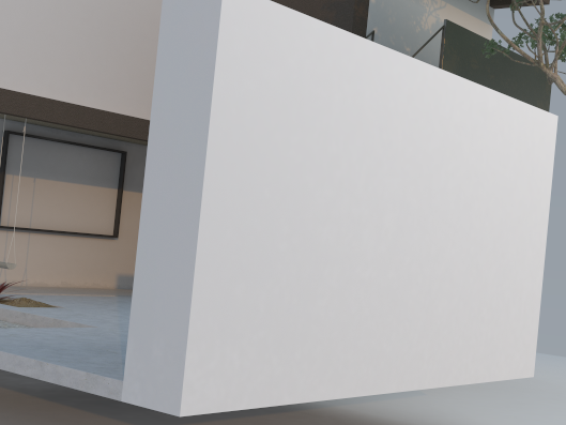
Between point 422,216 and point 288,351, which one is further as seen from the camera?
point 422,216

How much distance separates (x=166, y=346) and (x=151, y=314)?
8.5 inches

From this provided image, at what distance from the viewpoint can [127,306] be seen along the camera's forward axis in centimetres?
1061

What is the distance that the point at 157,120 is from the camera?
547 centimetres

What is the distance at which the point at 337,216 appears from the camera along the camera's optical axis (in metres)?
6.05

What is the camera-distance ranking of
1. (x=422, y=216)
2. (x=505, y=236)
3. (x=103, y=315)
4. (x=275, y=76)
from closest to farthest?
(x=275, y=76)
(x=422, y=216)
(x=505, y=236)
(x=103, y=315)

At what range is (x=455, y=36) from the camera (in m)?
12.3

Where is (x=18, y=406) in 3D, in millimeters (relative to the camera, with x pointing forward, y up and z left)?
(8394, -1672, 2260)

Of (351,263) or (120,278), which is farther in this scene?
(120,278)

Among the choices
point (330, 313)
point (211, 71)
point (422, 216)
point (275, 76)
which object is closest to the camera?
point (211, 71)

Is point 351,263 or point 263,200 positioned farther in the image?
point 351,263

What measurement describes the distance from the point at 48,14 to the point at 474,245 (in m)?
8.12

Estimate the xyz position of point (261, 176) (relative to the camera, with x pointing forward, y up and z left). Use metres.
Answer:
(5.51, 0.21, 0.12)

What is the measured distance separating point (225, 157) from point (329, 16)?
7961 millimetres

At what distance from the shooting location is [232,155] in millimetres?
5328

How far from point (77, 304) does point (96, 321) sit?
1706mm

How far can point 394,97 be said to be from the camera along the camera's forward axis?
6439 mm

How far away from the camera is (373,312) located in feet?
21.0

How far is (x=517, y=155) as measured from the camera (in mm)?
7796

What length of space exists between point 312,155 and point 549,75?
17.6 ft

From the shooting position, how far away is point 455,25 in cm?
1229

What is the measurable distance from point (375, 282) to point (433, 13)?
27.8ft

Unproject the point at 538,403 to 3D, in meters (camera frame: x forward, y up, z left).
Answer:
(11.05, -2.29, -3.06)
